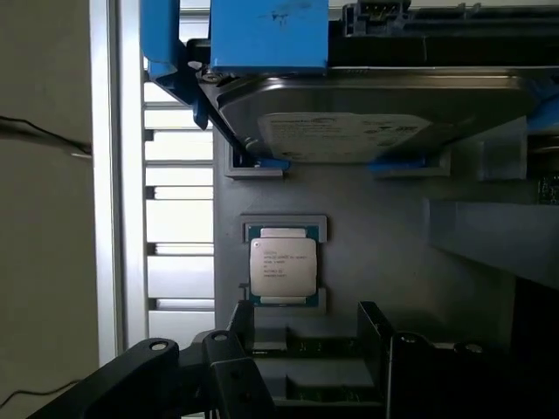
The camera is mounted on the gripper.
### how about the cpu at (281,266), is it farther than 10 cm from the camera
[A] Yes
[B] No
A

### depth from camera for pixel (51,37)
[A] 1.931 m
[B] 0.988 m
B

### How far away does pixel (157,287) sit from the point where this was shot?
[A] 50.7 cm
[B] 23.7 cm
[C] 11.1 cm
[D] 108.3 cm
B

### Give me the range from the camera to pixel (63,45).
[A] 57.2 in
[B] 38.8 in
B

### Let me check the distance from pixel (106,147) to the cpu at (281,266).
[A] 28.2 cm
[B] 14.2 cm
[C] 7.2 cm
B

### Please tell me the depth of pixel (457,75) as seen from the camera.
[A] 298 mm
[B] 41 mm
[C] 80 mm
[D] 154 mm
C

